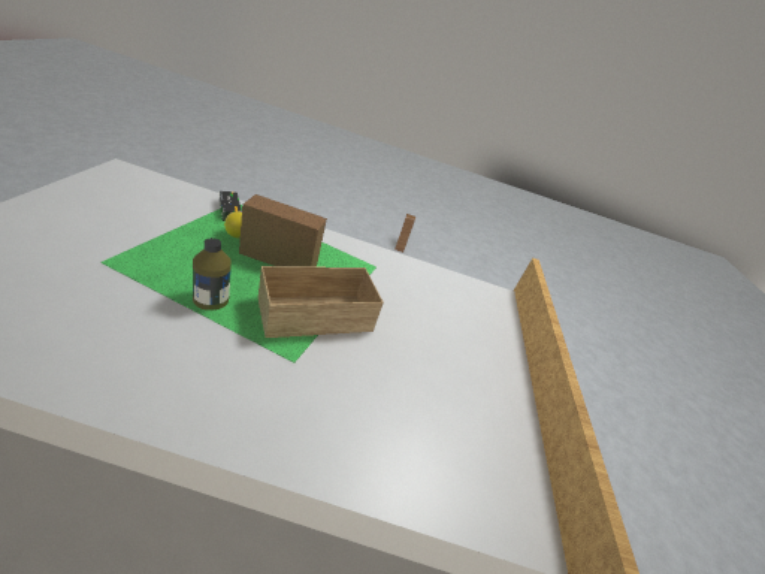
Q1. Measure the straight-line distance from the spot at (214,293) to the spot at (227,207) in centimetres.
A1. 38.3

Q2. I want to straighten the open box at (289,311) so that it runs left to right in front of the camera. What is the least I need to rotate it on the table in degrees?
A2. 21

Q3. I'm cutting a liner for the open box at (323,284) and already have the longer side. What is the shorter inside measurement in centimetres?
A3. 11.6

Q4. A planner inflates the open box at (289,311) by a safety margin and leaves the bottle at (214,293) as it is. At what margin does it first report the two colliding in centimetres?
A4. 5.9

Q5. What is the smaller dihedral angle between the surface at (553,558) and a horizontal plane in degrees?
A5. 0

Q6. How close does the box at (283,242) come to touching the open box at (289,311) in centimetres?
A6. 7.2

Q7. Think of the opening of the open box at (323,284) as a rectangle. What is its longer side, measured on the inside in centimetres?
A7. 22.7

